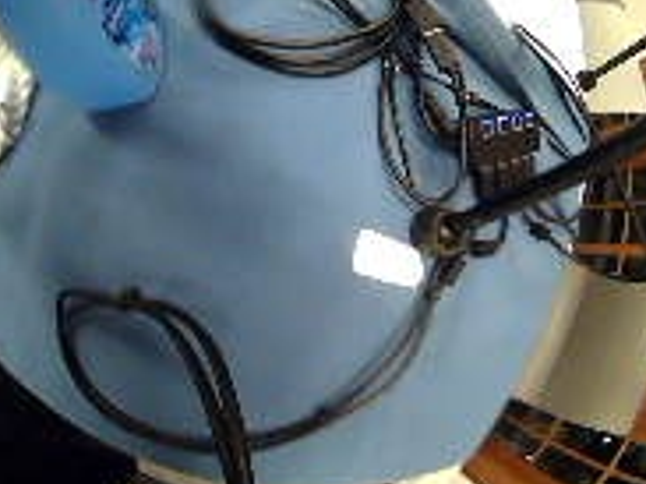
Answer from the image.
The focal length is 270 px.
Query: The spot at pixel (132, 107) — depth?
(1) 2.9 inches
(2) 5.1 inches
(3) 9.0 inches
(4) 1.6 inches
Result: (2) 5.1 inches
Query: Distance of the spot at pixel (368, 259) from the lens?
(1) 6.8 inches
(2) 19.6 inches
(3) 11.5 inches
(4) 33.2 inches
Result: (1) 6.8 inches
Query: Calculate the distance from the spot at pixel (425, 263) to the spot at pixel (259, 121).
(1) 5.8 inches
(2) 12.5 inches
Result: (1) 5.8 inches
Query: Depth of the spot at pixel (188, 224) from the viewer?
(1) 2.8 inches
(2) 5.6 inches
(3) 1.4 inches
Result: (2) 5.6 inches
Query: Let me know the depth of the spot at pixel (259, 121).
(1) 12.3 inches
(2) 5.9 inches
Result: (2) 5.9 inches
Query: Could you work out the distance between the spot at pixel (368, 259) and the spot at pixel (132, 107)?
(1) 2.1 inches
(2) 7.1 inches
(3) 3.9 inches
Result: (2) 7.1 inches
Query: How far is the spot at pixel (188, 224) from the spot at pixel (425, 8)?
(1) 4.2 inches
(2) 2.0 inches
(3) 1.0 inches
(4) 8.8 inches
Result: (4) 8.8 inches
